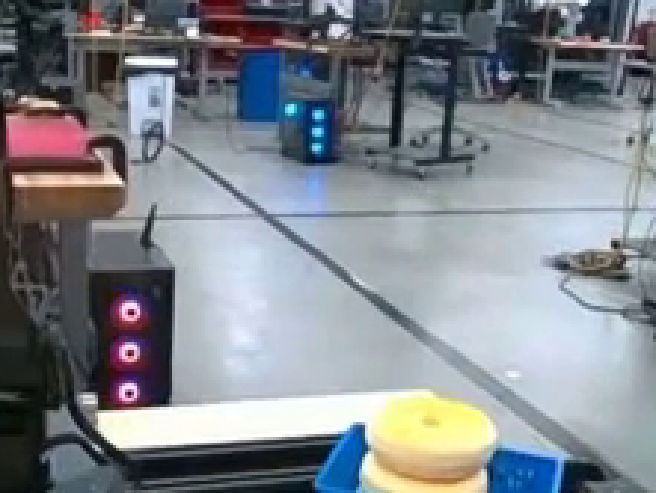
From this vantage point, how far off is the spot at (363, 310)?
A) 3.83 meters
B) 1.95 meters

A

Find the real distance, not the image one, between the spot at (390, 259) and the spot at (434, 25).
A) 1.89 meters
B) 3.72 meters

A

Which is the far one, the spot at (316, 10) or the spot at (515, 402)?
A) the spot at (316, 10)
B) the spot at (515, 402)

A

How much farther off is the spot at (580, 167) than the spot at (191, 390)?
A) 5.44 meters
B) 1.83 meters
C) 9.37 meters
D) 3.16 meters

D

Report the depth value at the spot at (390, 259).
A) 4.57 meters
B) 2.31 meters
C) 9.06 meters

A

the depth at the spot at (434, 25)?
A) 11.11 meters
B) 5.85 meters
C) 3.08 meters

B

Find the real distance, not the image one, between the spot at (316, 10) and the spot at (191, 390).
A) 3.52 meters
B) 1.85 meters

A

